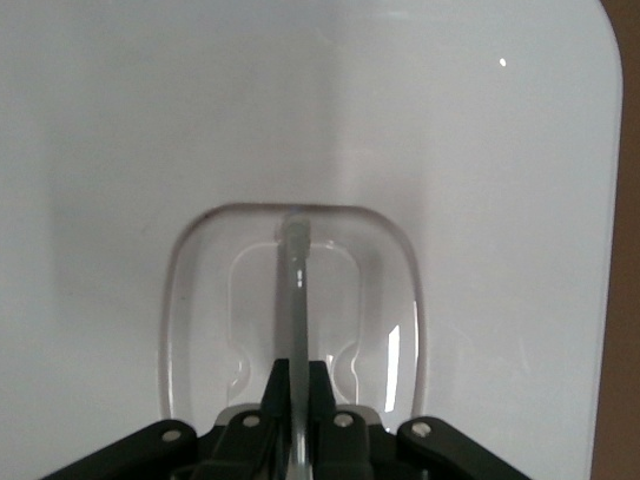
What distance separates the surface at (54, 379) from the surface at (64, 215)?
Best guess: 6.0 cm.

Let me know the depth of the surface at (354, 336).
Approximately 16.4 cm.

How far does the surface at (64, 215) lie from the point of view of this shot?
Estimated at 15.9 cm.

